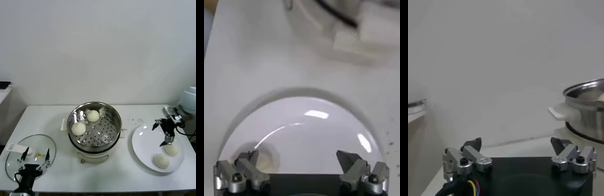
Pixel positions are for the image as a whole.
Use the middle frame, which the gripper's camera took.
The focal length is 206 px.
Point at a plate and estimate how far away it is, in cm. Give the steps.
Position in the image: (302, 130)
Edge pixels: (231, 133), (372, 136)
Size in pixels = sqrt((372 - 231)^2 + (136 - 133)^2) = 141 px
Real size: about 26.8 cm
Depth = focal length * real size / size in pixels = 206 * 26.8 / 141 = 39.2 cm
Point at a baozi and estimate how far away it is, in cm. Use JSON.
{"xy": [264, 160], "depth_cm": 38.9}
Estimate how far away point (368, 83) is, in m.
0.435
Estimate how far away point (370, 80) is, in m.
0.436
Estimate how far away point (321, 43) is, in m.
0.438
